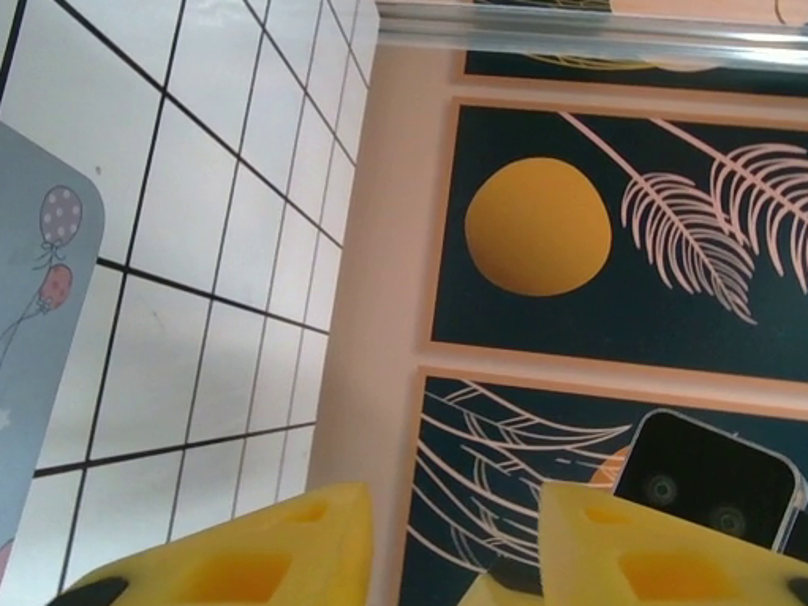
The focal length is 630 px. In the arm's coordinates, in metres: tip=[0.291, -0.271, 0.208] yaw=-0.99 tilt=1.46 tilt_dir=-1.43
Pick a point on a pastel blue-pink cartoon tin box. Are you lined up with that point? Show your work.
Pastel blue-pink cartoon tin box: pixel (7, 374)
Where the gripper would land if lowered vertically: left of the image
Gap right in the image: about 0.034 m
Gap up in the image: about -0.044 m
Image right, in the arm's axes = (cos(yaw), sin(yaw)) = (cos(-0.99), sin(-0.99)) = (0.549, -0.836)
Image up, in the arm's axes = (-sin(yaw), cos(yaw)) = (0.836, 0.549)
Move = gap right * image right + gap up * image up = 0.034 * (0.549, -0.836) + (-0.044) * (0.836, 0.549) = (-0.018, -0.053) m
Goal = tip + move = (0.291, -0.271) + (-0.018, -0.053) = (0.273, -0.324) m
Length of the move = sqrt((-0.018)^2 + (-0.053)^2) = 0.056 m
Lined up (within 0.02 m)? 0.056 >= 0.02, so no
